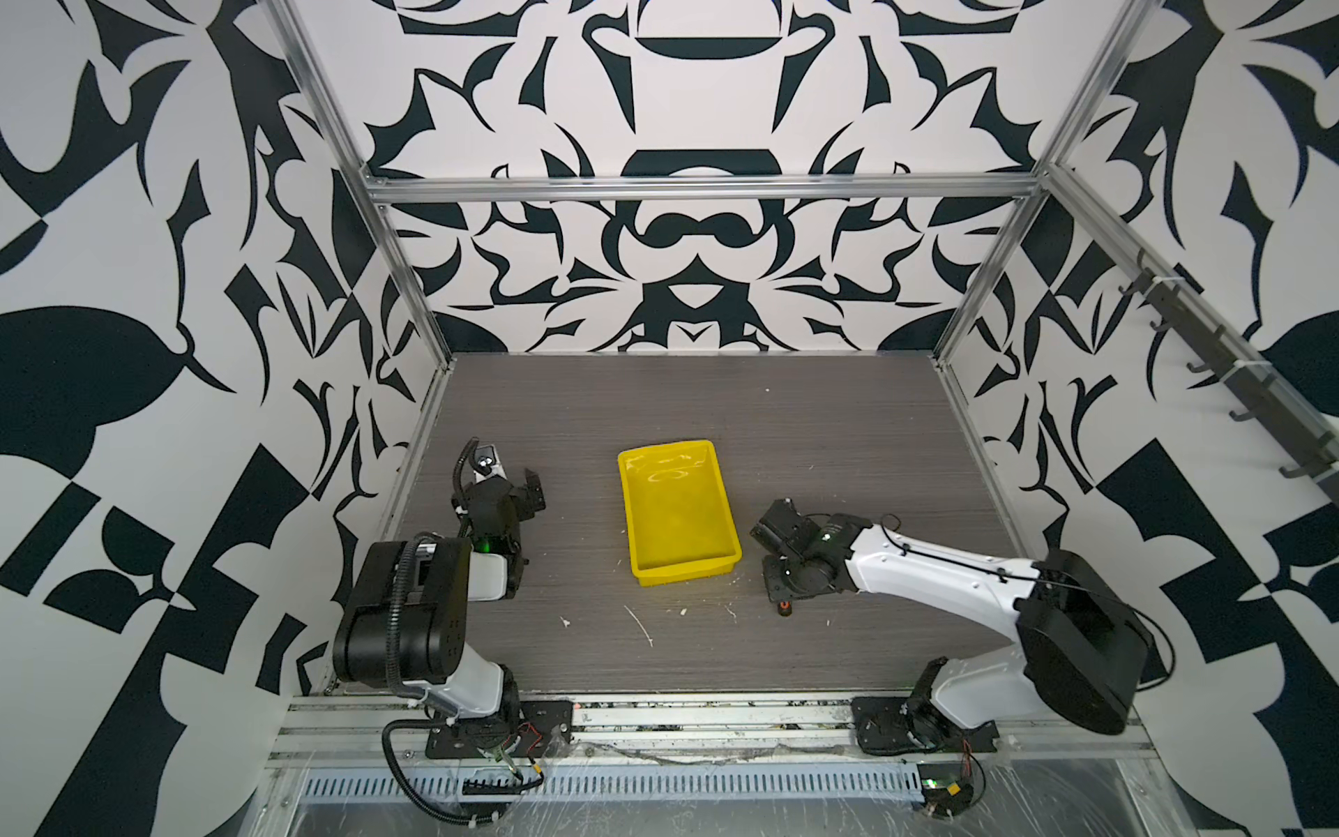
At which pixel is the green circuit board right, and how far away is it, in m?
(946, 792), 0.712 m
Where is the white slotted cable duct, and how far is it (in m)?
(852, 782), 0.716 m
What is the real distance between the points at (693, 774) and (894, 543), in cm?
43.7
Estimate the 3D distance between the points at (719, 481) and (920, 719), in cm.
44.2
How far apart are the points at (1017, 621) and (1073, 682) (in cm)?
6.1
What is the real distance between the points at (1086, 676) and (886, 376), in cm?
89.5
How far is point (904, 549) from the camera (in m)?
0.56
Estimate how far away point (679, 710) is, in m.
0.79
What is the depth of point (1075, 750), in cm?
73.6
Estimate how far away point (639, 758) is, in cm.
72.9
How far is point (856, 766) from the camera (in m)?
0.73
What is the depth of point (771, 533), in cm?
69.4
